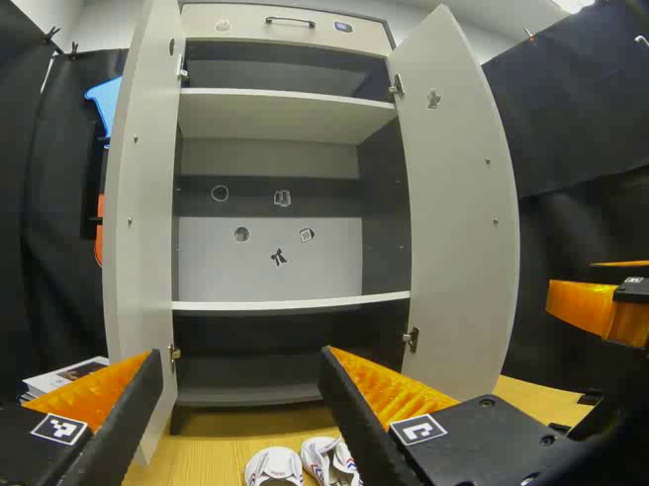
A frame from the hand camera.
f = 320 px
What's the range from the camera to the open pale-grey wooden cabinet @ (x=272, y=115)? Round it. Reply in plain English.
The open pale-grey wooden cabinet @ (x=272, y=115) sits 65 centimeters from the camera.

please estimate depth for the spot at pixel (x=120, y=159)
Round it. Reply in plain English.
The spot at pixel (x=120, y=159) sits 23 centimeters from the camera.

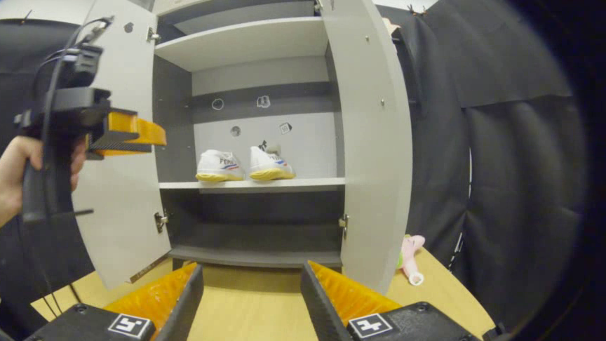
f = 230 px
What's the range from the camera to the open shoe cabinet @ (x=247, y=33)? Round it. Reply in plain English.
The open shoe cabinet @ (x=247, y=33) sits 48 centimeters from the camera.

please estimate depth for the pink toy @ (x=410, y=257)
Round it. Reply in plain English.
The pink toy @ (x=410, y=257) sits 61 centimeters from the camera.

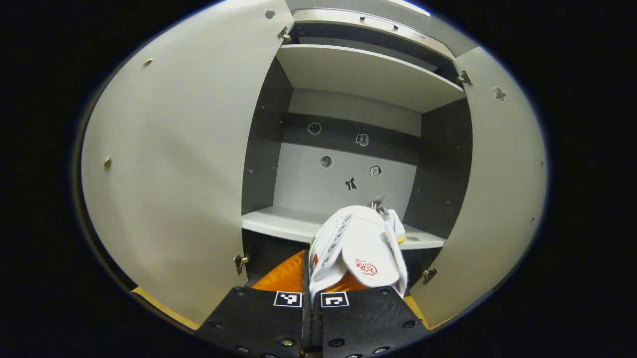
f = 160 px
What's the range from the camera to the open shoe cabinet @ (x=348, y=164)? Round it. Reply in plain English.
The open shoe cabinet @ (x=348, y=164) sits 51 centimeters from the camera.

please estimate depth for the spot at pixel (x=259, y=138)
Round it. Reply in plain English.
The spot at pixel (x=259, y=138) sits 32 centimeters from the camera.

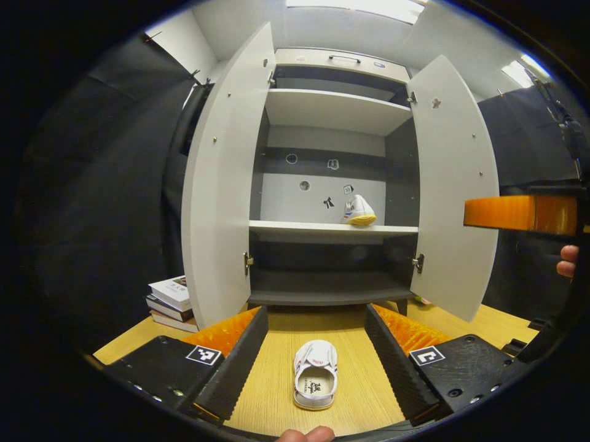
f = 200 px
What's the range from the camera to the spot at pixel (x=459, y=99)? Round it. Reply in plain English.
The spot at pixel (x=459, y=99) sits 24 centimeters from the camera.

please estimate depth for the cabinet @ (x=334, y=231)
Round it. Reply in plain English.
The cabinet @ (x=334, y=231) sits 47 centimeters from the camera.

